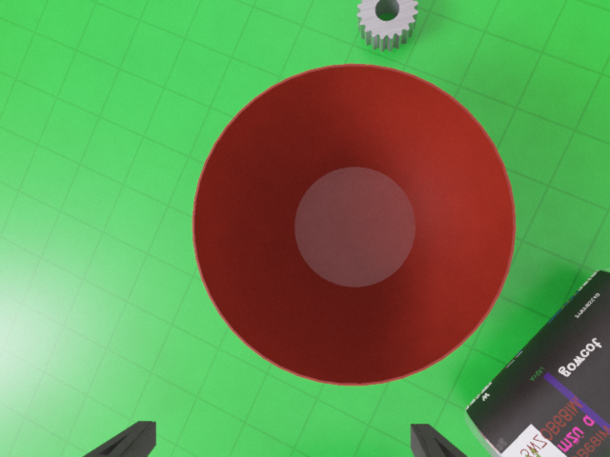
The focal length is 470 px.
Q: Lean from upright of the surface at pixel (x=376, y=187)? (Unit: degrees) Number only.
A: 90
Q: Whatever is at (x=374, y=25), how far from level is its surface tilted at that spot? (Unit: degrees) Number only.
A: 0
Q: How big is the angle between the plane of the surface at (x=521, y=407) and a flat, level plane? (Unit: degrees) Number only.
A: 45
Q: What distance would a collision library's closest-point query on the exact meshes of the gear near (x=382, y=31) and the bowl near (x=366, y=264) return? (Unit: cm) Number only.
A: 5.5
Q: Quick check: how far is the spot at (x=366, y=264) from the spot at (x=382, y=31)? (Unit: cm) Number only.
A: 15.0
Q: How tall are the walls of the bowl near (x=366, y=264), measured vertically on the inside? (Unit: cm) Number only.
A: 8.4
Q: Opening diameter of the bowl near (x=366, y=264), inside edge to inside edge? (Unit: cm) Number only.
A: 15.8
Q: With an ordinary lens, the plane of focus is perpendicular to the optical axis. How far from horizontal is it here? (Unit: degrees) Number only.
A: 9
